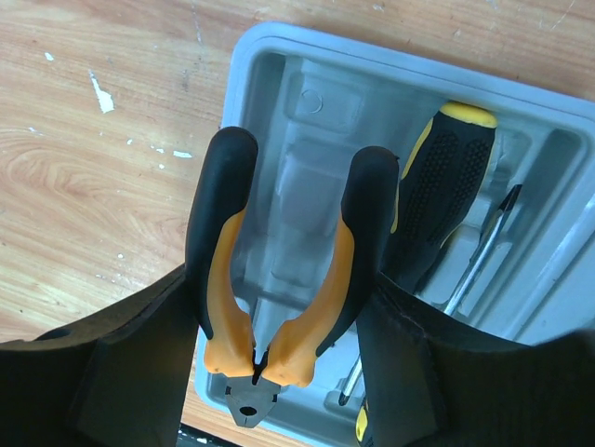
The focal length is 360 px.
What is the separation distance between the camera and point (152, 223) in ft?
0.610

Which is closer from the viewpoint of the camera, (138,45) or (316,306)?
(316,306)

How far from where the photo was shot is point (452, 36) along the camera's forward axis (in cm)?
11.9

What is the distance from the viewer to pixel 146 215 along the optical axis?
18.4cm

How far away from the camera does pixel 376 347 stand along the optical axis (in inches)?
3.76

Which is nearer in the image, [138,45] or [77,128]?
[138,45]

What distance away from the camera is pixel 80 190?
0.613 ft

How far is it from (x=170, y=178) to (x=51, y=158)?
66 millimetres

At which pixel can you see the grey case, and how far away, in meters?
(307, 122), 0.134 meters

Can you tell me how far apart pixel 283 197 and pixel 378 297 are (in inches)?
2.15

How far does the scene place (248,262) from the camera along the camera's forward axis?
6.72 inches

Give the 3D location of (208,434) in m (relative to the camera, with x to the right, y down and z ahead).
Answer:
(-0.065, 0.160, 0.269)

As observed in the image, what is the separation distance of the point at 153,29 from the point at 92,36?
0.029m

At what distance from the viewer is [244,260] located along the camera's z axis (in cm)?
16.9

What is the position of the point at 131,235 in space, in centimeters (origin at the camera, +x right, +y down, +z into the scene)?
(-8.8, 0.8, 19.3)

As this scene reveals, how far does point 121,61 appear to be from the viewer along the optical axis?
150 millimetres

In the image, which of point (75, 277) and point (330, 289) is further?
point (75, 277)

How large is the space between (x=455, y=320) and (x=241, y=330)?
7.3cm
